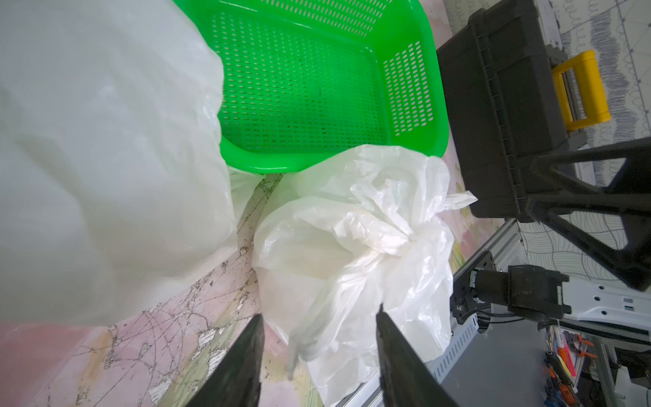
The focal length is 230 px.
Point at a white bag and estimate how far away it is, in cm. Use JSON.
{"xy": [347, 226], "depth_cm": 16.0}
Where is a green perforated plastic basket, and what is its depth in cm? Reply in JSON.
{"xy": [333, 77], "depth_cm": 37.9}
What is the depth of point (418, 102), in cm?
39.1
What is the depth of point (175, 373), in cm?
22.9
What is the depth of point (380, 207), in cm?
16.6
